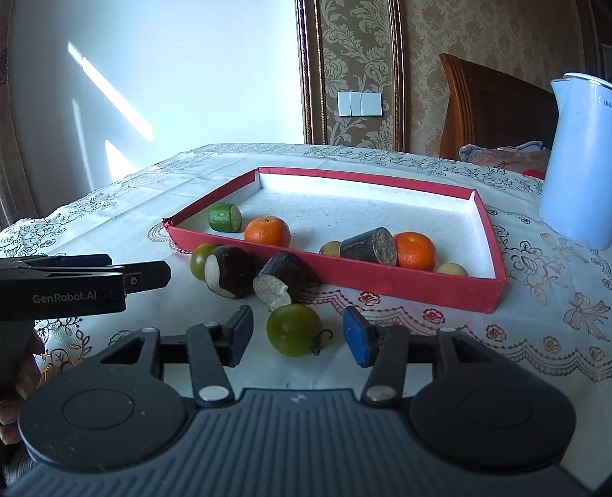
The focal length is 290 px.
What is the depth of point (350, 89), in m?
0.914
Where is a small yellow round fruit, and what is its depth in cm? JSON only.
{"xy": [449, 268], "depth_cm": 19.8}
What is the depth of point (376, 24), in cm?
80.6
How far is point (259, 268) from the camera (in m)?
0.246
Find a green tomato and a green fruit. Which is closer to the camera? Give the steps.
Green tomato: pixel (294, 325), depth: about 16.6 cm
Green fruit: pixel (198, 256), depth: about 23.6 cm
Compare the depths: 16.6 < 23.6
Closer: green tomato
